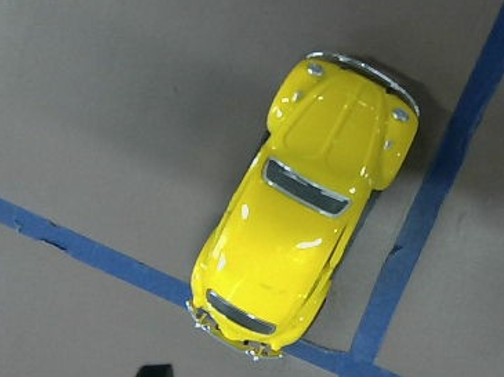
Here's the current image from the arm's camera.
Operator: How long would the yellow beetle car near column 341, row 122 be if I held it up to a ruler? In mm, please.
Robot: 113
